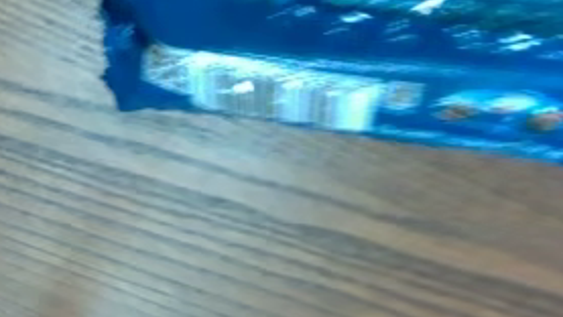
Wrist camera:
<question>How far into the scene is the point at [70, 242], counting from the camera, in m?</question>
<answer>0.217 m</answer>
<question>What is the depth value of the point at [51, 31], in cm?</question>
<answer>16.8 cm</answer>
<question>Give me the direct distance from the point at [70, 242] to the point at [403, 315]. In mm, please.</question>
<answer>109 mm</answer>
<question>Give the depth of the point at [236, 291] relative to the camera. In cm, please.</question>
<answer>22.2 cm</answer>
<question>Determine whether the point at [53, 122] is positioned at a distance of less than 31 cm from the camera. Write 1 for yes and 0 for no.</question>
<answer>1</answer>
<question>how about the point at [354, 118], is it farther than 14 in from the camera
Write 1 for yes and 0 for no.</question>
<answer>0</answer>
